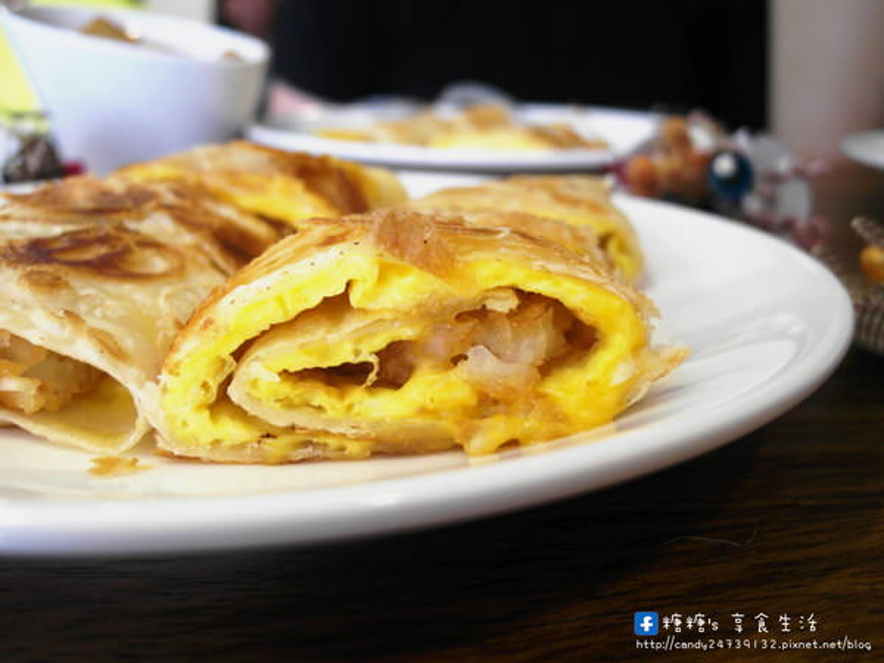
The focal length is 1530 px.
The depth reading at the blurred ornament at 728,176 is 62 cm.
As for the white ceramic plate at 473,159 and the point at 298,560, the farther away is the white ceramic plate at 473,159.
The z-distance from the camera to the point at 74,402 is 38 cm.
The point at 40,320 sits 37 cm from the camera.
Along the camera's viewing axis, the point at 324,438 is 35 cm out.
